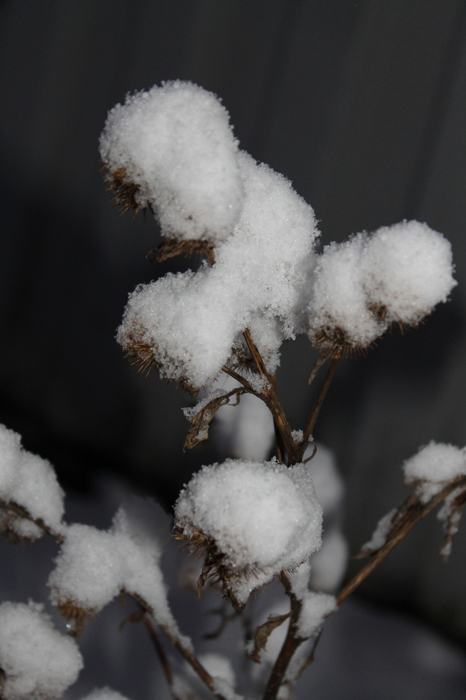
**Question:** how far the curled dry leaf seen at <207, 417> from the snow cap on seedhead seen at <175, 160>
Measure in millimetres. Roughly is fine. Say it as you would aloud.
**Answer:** Sixty millimetres.

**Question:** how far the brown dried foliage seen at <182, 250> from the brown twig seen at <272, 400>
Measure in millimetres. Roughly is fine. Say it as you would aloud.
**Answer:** Forty-eight millimetres.

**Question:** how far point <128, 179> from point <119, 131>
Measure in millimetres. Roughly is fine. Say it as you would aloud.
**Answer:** Eleven millimetres.

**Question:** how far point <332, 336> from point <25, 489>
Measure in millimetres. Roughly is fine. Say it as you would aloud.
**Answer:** One hundred nineteen millimetres.

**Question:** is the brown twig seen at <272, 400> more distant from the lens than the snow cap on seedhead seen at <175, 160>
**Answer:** Yep.

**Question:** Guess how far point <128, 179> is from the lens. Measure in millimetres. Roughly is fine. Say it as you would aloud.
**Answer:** One hundred forty-one millimetres.

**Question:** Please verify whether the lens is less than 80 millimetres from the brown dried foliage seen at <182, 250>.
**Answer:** Nope.

